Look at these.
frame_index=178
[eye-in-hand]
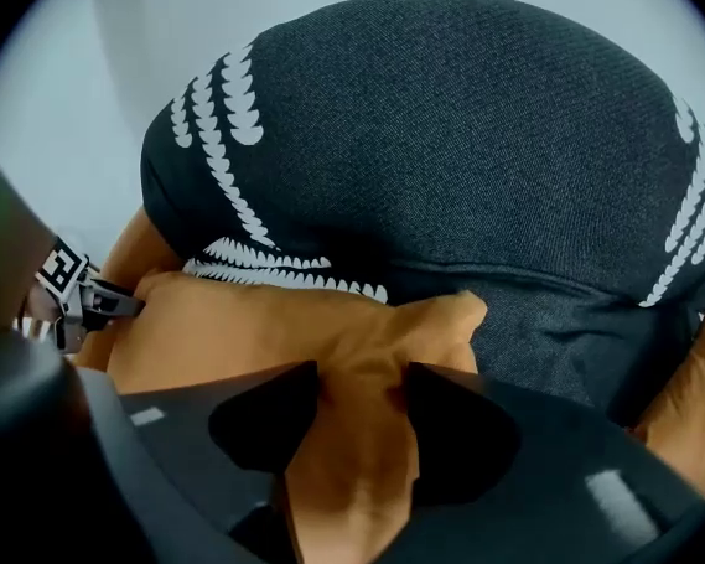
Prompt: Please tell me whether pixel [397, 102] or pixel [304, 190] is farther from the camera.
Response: pixel [304, 190]

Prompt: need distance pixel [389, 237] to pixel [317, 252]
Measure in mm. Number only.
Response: 114

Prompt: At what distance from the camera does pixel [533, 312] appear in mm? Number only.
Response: 158

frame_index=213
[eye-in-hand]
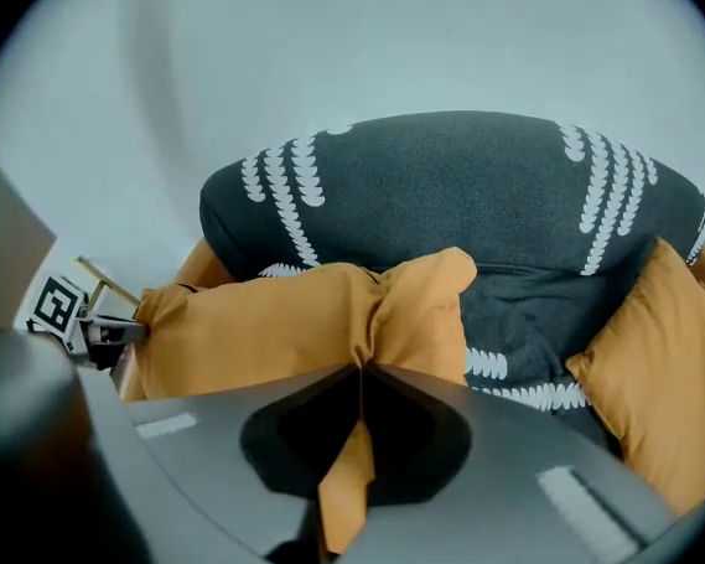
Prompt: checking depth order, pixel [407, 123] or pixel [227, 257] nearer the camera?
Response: pixel [407, 123]

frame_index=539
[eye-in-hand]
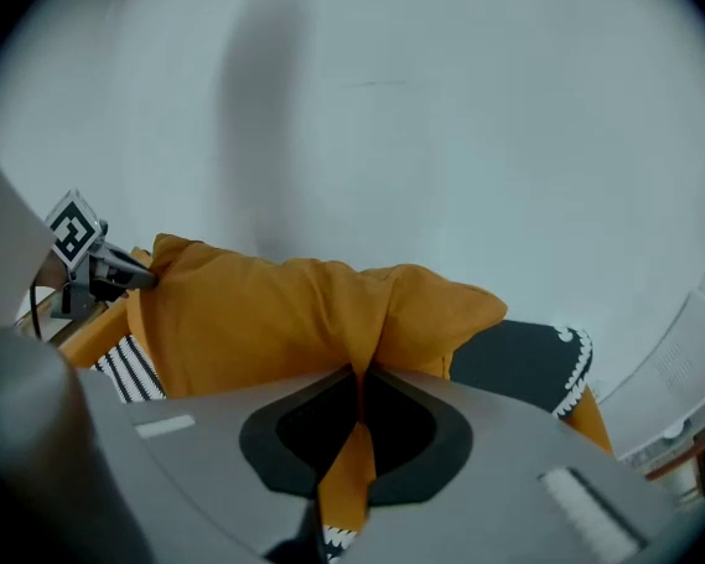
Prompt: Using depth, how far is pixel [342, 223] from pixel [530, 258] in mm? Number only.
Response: 317

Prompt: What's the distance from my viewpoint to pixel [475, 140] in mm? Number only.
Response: 177

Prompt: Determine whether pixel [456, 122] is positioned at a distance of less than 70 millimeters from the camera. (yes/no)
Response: No

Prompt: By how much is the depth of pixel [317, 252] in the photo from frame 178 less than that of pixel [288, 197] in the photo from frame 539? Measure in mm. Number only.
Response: 43

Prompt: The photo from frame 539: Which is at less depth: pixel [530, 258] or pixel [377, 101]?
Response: pixel [377, 101]

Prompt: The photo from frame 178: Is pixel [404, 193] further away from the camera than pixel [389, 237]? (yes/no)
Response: No

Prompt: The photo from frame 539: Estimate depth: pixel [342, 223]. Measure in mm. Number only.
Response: 303

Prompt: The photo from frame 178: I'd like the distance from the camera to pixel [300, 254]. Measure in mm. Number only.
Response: 281

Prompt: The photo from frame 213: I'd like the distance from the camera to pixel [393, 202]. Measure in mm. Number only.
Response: 286

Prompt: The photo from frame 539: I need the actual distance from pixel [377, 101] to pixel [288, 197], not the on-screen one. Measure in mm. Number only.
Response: 211

